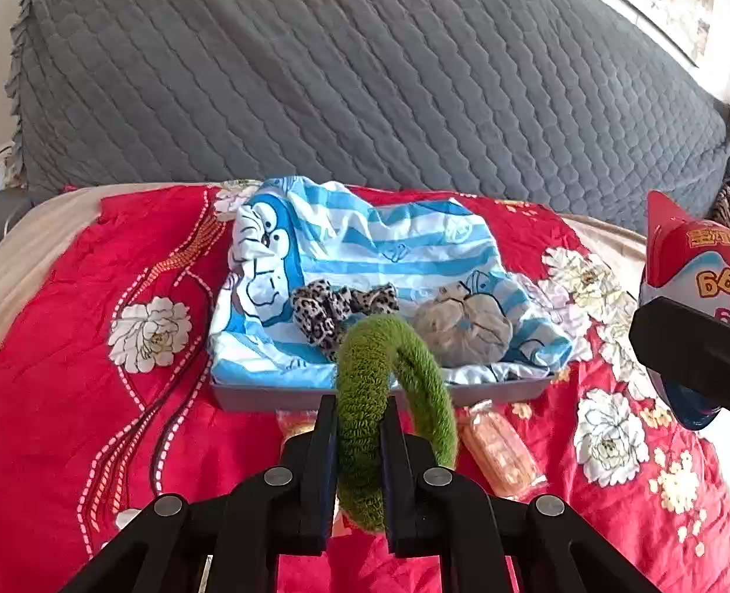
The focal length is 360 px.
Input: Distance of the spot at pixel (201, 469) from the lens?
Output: approximately 230 millimeters
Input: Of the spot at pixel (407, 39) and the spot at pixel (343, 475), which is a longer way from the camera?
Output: the spot at pixel (407, 39)
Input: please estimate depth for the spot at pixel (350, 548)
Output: approximately 204 millimeters
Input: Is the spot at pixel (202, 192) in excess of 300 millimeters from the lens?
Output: yes
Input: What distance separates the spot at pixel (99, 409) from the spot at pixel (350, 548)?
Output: approximately 228 millimeters
